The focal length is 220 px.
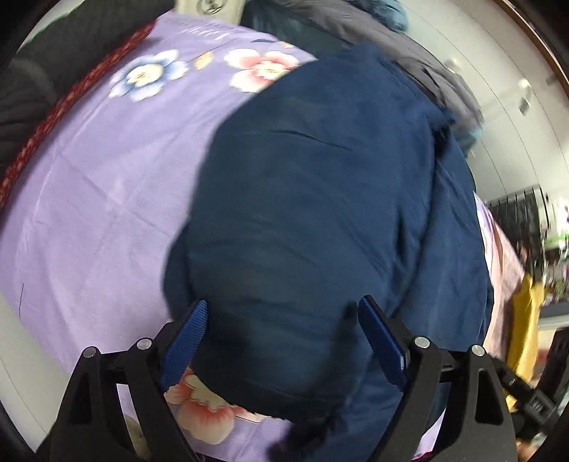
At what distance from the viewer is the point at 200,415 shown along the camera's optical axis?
0.144m

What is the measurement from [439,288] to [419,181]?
140mm

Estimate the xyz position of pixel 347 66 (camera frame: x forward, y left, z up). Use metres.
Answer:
(0.242, -0.094, 0.251)

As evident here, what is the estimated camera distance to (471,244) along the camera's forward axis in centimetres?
24.4

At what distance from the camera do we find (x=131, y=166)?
20.6 centimetres

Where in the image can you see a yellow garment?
(526,320)

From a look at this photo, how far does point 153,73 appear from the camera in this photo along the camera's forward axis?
0.236 meters

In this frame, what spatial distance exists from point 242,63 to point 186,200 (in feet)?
0.907

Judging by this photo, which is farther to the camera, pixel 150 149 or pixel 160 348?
pixel 150 149

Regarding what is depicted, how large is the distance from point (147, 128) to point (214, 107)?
10.0cm

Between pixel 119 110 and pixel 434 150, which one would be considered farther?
pixel 434 150

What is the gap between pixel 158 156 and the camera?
8.71 inches

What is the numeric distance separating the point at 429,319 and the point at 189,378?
0.260 metres

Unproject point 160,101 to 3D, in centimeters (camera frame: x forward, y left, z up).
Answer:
(23.3, 17.8, 19.5)

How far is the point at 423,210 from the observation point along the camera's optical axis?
0.235m

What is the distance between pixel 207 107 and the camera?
25.7 centimetres

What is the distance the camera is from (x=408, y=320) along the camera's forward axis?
0.623 ft

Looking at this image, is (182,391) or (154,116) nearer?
(182,391)
